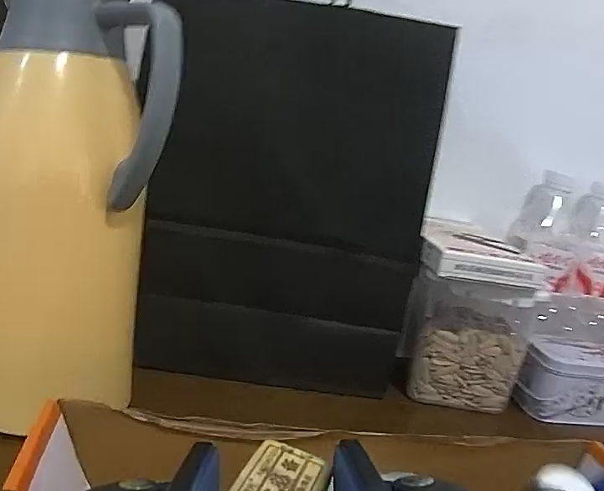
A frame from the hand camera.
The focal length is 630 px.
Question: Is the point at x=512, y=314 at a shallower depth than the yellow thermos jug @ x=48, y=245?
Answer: No

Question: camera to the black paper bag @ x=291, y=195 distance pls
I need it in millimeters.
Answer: 516 millimeters

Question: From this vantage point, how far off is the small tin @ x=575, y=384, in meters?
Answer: 0.542 meters

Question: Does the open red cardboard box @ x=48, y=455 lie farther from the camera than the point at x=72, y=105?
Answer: No

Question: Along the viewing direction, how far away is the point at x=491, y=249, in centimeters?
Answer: 51.9 centimeters

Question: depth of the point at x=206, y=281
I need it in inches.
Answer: 20.6 inches

